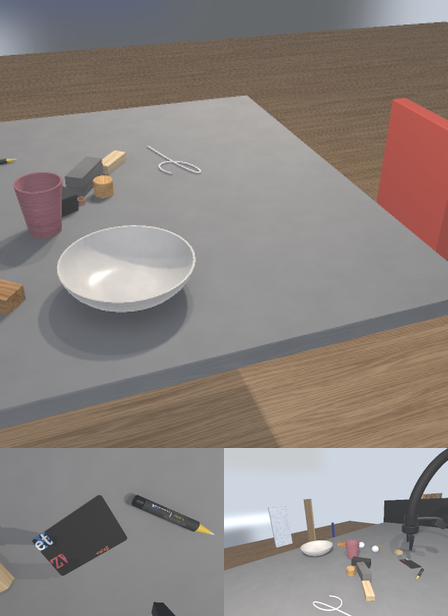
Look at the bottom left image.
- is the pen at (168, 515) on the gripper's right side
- yep
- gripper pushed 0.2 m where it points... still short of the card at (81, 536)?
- nope
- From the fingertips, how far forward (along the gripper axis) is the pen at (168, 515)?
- 7.8 cm
